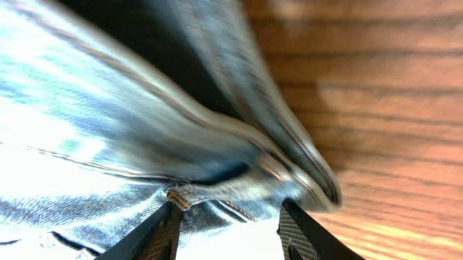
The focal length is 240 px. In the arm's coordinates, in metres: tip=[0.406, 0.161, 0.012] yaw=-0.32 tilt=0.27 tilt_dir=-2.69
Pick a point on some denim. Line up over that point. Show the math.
Denim: pixel (134, 133)
Where the gripper would land: (235, 190)
Gap right in the picture ~ -0.044 m
Gap up in the picture ~ 0.023 m
Picture right, in the arm's axes = (cos(yaw), sin(yaw)) = (cos(-0.32), sin(-0.32)) = (0.949, -0.315)
Picture up, in the arm's axes = (-sin(yaw), cos(yaw)) = (0.315, 0.949)
Move = gap right * picture right + gap up * picture up = -0.044 * (0.949, -0.315) + 0.023 * (0.315, 0.949) = (-0.035, 0.036) m
Target = tip + move = (0.406, 0.161) + (-0.035, 0.036) = (0.371, 0.197) m
Distance to move = sqrt((-0.035)**2 + 0.036**2) = 0.050 m
Lined up before the move (within 0.02 m)? 0.050 >= 0.02, so no
